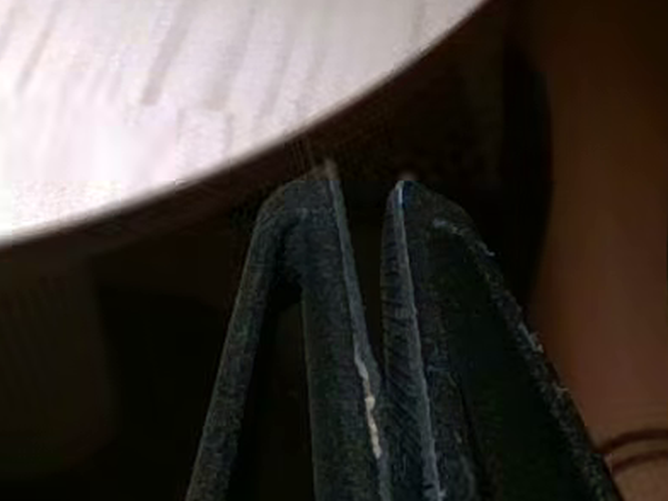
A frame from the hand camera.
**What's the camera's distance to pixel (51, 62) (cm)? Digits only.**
33.0

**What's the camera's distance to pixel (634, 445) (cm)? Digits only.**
60.0

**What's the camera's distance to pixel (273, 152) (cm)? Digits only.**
31.9

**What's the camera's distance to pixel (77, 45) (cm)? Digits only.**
33.4

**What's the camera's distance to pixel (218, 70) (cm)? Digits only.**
33.1

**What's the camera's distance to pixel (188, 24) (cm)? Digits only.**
34.1

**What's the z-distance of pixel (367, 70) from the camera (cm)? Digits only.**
33.4

